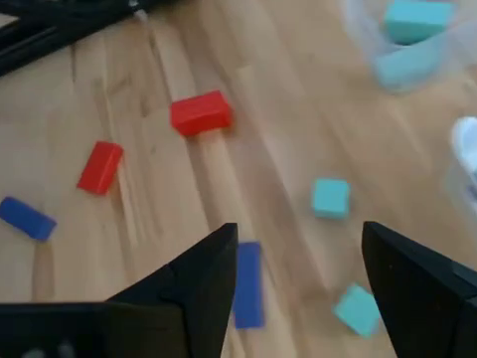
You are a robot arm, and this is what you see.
(1) Trimming the image upward from its lower edge, which of the red block @ (x=202, y=112) or the teal cube @ (x=330, y=200) is the last to be trimmed off?
Solution: the red block
(2) If the teal cube @ (x=330, y=200) is tapped gently on its right side as the camera sees it, so it shifts a bit, are the red block @ (x=202, y=112) and the teal cube @ (x=330, y=200) further apart or closer together afterwards?
Solution: closer together
(3) In 'from the camera, the teal cube @ (x=330, y=200) is on the ___ of the red block @ (x=202, y=112)', which option is incorrect, right or left?
Solution: left
